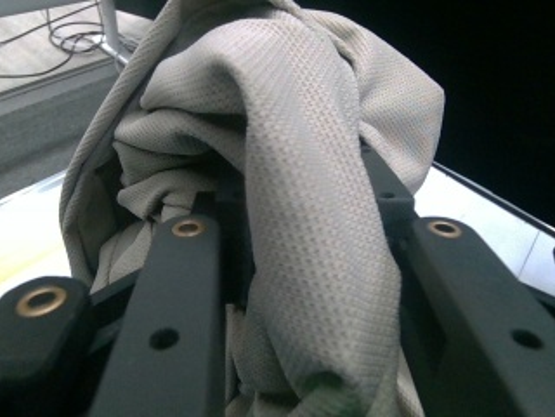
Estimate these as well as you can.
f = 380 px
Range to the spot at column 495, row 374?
about 5.1 cm
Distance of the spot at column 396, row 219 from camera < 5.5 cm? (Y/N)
N
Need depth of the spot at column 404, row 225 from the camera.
about 8.6 cm
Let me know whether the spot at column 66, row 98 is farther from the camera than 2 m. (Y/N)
N
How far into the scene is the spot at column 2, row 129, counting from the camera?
about 138.5 cm
